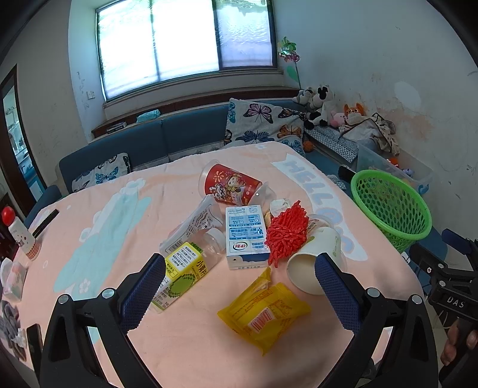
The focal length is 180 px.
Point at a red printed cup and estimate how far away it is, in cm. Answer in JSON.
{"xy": [229, 186], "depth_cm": 35.4}
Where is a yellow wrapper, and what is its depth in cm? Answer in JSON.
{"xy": [261, 313], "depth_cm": 18.7}
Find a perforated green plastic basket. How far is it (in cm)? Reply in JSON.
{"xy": [392, 205], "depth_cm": 44.0}
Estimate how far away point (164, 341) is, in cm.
18.4
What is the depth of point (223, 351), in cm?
17.6
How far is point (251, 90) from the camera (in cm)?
144.0
